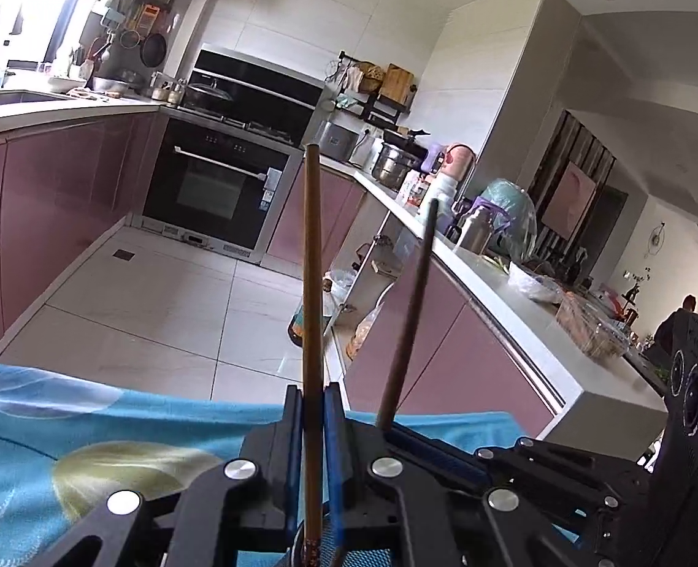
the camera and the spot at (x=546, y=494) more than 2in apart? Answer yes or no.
Yes
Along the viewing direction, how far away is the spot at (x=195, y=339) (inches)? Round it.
59in
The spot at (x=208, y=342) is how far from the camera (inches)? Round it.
60in
